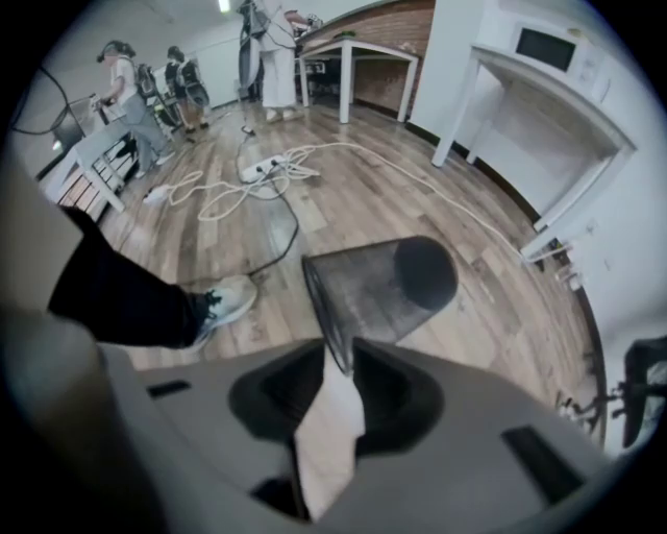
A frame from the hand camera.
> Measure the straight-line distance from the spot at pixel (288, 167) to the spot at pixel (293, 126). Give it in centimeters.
About 83.6 centimeters.
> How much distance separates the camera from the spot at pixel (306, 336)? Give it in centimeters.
About 36.8 centimeters.
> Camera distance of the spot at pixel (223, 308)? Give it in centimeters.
About 33.3 centimeters.
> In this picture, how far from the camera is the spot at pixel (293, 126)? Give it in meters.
About 1.106 meters.
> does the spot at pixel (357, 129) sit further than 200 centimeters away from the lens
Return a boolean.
False
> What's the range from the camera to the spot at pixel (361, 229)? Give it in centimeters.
About 53.3 centimeters.
